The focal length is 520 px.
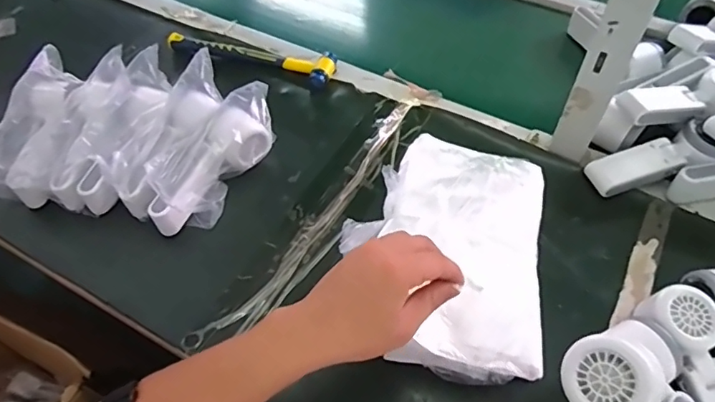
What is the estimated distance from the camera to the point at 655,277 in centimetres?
52.4

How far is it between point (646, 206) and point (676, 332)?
184 millimetres

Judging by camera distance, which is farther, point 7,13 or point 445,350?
point 7,13

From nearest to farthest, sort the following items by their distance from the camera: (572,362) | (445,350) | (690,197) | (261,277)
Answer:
1. (572,362)
2. (445,350)
3. (261,277)
4. (690,197)

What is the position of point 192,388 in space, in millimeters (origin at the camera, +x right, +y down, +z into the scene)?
(-111, 126, 347)

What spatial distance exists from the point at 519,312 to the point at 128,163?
0.41m

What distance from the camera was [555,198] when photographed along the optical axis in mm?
578

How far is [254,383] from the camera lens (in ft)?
1.16

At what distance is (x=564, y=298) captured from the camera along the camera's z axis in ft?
1.67

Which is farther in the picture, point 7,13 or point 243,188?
point 7,13

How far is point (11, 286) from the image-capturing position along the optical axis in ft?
3.77

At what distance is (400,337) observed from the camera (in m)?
0.36

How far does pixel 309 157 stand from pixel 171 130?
16.0cm

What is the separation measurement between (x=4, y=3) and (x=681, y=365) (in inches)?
40.48

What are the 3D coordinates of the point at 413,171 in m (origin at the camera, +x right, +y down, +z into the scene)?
(0.058, -0.030, 0.534)

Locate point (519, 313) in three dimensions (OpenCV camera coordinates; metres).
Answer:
(0.143, 0.099, 0.455)

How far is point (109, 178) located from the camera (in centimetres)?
54.1

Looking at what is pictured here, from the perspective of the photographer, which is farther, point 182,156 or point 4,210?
point 4,210

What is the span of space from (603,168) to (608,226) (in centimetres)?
6.6

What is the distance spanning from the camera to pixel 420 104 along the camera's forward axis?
68.3 centimetres

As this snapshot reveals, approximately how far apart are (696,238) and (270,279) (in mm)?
448

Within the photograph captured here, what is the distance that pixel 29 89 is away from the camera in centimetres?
59.9

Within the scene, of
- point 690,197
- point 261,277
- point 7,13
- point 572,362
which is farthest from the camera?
point 7,13
